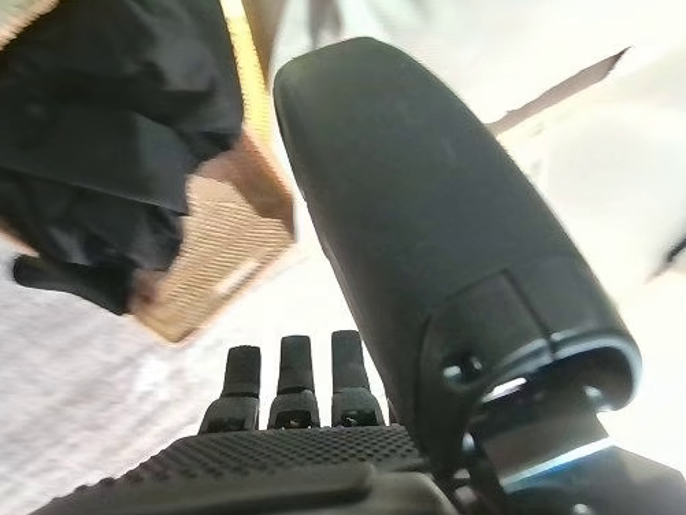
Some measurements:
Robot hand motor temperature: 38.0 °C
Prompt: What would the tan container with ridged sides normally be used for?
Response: Holding or storing things

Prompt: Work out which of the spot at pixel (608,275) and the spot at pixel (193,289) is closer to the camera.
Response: spot at pixel (193,289)

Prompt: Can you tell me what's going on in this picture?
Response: A black robotic hand is seen close up, with a tan container and crumpled black fabric beyond it against a bright, pale background.

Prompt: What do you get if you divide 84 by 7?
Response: Dividing 84 by 7 gives 12.

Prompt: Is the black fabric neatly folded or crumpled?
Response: Crumpled

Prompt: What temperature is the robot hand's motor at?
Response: The robot hand's motor is at 38.0 °C.

